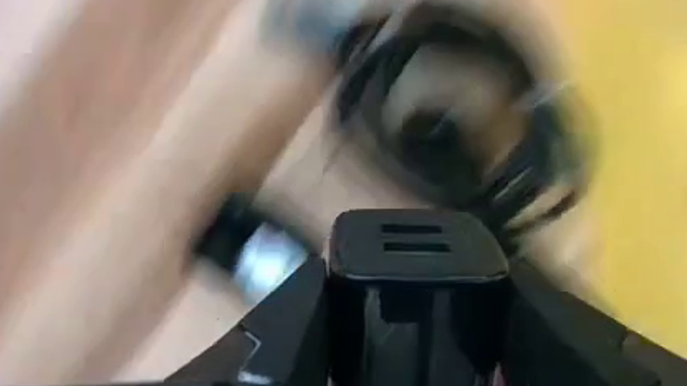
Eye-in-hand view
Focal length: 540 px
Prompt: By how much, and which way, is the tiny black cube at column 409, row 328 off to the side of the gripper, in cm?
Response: 0.5cm to the left

